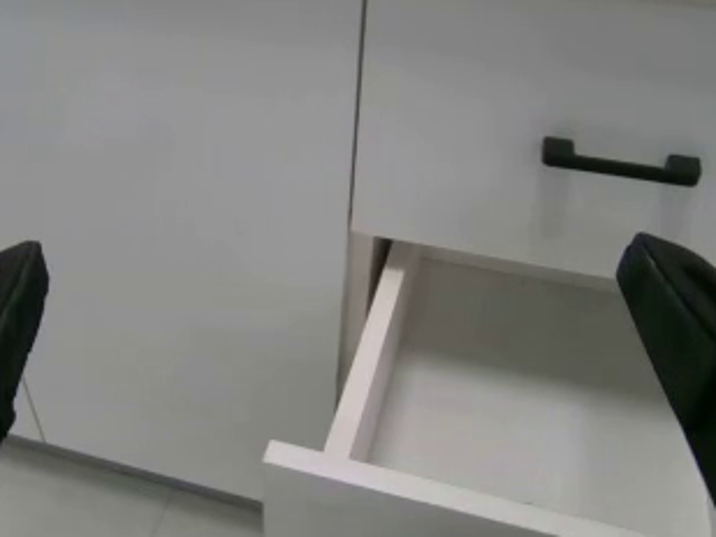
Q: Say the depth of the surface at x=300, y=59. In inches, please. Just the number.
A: 21.7
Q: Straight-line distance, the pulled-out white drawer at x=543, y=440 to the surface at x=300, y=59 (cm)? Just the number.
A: 40.0
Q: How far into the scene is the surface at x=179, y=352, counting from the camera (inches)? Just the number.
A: 30.0
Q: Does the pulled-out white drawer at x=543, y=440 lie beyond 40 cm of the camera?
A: yes
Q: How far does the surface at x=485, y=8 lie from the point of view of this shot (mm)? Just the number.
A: 504
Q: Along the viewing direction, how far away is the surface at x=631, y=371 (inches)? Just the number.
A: 30.0
